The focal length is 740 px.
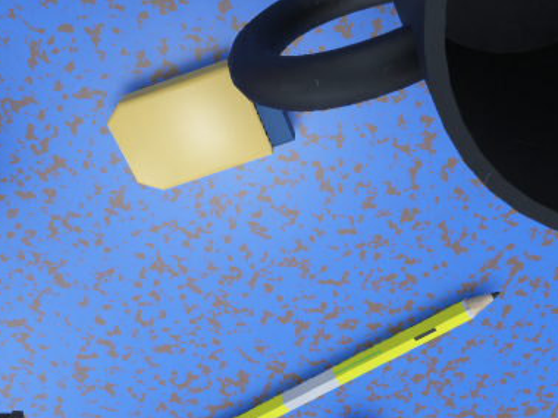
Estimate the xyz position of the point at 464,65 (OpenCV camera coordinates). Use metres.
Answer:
(0.047, -0.036, 0.183)

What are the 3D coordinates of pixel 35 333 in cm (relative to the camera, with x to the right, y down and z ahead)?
(-8.2, 4.2, 26.4)

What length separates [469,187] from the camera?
230 mm

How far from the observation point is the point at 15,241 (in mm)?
246

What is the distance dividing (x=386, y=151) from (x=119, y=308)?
0.10 meters

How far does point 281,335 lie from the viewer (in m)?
0.26

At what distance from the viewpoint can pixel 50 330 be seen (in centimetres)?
26.3

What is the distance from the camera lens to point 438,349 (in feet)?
0.86

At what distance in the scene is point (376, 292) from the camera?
0.25 m

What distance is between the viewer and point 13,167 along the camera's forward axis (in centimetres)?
23.4

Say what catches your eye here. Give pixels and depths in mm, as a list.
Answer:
- plug [194,128]: 215 mm
- pencil [319,385]: 262 mm

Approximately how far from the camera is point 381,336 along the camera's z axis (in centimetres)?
26.0
